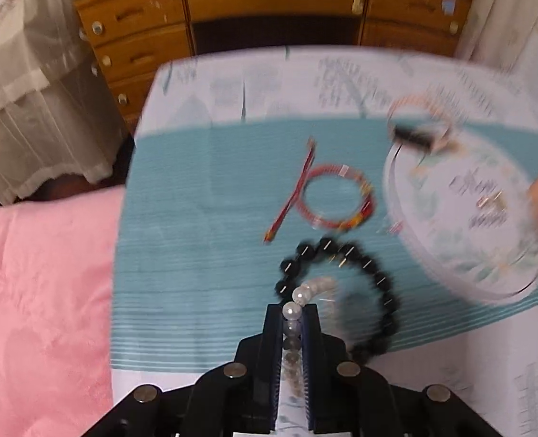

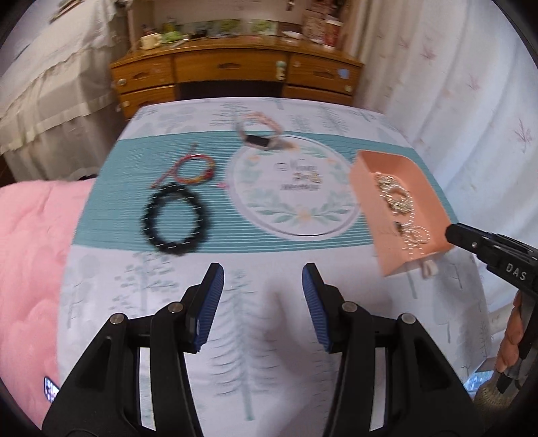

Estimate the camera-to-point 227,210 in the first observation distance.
Maybe 237 mm.
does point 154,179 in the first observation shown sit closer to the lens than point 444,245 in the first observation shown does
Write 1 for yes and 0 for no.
0
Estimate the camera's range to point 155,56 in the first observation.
Roughly 759 mm.
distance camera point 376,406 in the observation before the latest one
59 mm.
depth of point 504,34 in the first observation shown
Roughly 484 mm from the viewpoint.
